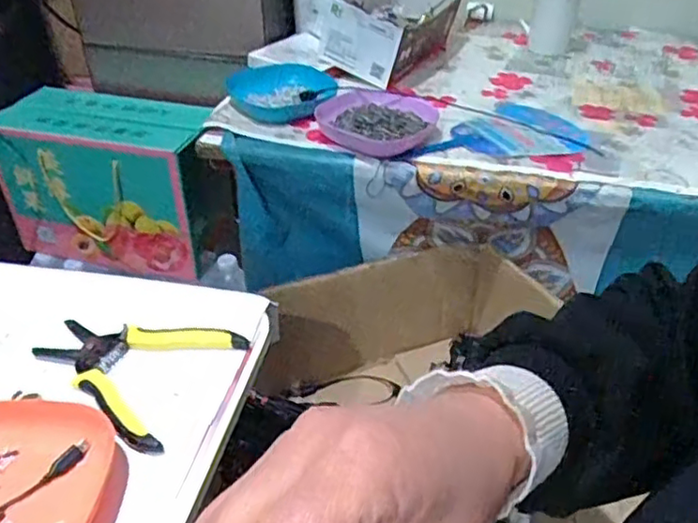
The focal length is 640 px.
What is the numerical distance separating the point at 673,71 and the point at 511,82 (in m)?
0.25

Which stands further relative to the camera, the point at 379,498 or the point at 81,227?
the point at 81,227

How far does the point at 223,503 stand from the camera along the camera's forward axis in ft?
0.62

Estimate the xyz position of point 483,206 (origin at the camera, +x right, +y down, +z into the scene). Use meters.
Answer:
(0.163, -0.067, 0.769)

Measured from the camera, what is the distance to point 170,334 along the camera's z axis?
1.772 ft

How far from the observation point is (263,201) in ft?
2.74

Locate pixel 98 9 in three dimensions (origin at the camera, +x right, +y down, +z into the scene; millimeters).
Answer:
(-379, -382, 988)

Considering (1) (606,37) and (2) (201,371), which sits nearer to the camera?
(2) (201,371)

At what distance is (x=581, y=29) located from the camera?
1.04 metres

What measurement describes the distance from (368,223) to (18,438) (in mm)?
485

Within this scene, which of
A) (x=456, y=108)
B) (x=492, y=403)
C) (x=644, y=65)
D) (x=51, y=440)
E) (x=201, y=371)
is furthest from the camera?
(x=644, y=65)

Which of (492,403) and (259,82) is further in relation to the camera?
(259,82)

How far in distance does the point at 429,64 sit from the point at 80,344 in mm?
658

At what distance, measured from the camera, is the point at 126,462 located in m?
0.45

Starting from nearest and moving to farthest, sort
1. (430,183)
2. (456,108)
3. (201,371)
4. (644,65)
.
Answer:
(201,371), (430,183), (456,108), (644,65)

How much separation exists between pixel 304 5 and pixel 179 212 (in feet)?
1.26

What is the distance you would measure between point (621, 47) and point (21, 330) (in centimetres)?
96.0

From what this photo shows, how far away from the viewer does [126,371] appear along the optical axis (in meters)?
0.51

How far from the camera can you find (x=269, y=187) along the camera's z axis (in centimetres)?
81.5

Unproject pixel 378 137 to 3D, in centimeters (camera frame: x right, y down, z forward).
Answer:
(3.6, -14.9, 76.6)

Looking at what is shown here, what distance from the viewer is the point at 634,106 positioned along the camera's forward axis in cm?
87.5

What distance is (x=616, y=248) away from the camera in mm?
774

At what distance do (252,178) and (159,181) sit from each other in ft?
0.69
